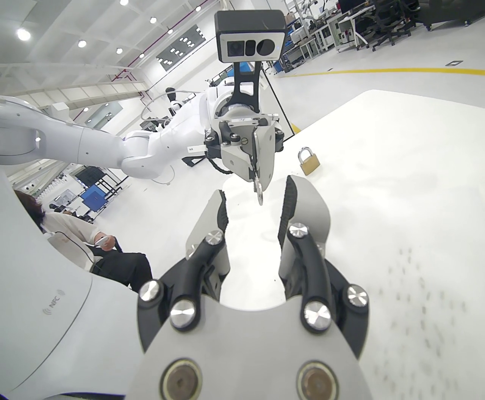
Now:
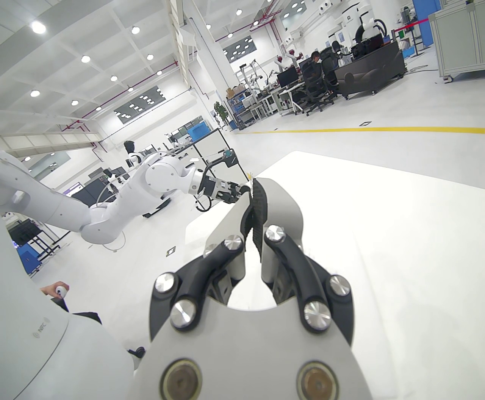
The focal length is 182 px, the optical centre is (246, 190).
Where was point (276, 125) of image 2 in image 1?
[331, 64]
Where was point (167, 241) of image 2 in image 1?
[208, 192]
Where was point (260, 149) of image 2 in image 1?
[310, 96]
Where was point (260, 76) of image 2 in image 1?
[315, 1]
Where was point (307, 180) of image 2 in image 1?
[396, 130]
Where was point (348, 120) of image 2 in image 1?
[432, 57]
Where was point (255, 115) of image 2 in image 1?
[306, 52]
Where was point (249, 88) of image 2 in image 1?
[300, 18]
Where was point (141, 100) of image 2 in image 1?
[182, 43]
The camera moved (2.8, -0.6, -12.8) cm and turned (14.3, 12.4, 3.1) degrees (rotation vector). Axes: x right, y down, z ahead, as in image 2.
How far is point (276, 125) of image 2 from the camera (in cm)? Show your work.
Match in image 1: (331, 64)
Lens distortion: small
With the camera's turn undone = (331, 64) rotated by (-14.3, -12.4, -3.1) degrees = (275, 125)
Shift in x = 275 - 276 = -1 px, too small to triangulate
Depth: about 539.6 cm
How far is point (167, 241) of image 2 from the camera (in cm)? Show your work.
Match in image 1: (208, 192)
Lens distortion: small
With the camera's turn undone = (208, 192) rotated by (-14.3, -12.4, -3.1) degrees = (163, 244)
Shift in x = 163 - 167 = -4 px, too small to triangulate
Depth: about 262.6 cm
